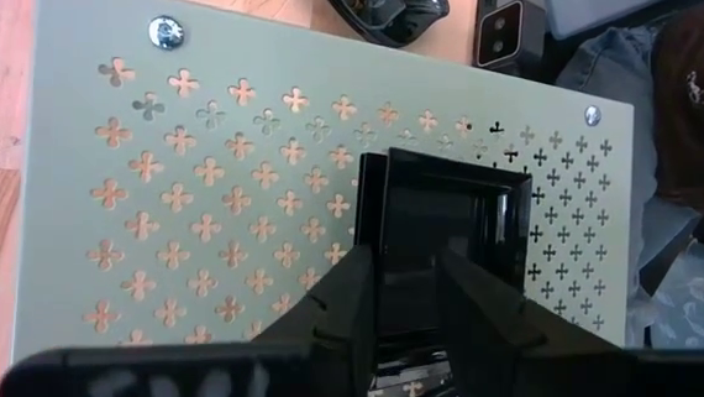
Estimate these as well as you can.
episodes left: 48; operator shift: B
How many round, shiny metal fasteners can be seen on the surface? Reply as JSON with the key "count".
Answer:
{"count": 2}
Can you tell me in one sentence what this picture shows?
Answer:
A dark gripper reaches toward a shiny black square object standing on a pale board with flower-shaped cutouts, with a person in jeans partly visible on the right.
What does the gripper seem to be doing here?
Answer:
Grasping or placing a black square object
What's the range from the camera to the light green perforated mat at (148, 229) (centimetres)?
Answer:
approx. 10.9 centimetres
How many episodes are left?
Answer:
48 episodes
